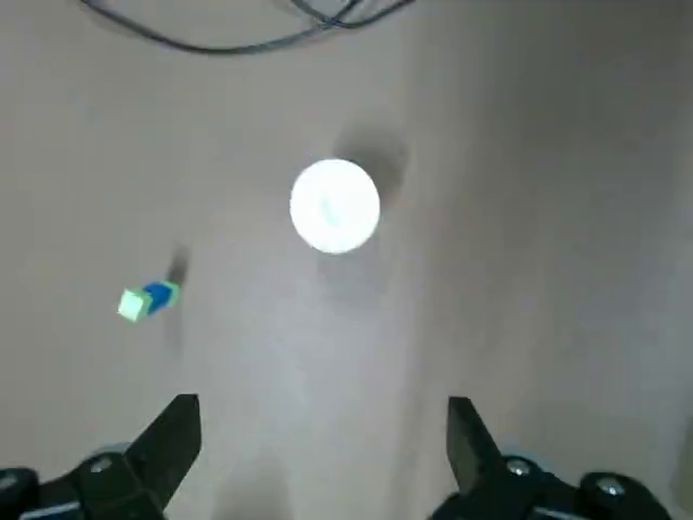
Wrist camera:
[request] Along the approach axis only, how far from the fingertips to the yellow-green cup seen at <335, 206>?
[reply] Approximately 19.0 cm.
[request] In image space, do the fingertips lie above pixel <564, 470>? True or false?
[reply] True.
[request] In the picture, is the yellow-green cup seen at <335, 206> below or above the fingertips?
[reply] Above.
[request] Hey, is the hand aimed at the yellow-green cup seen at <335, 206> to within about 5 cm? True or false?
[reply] False.
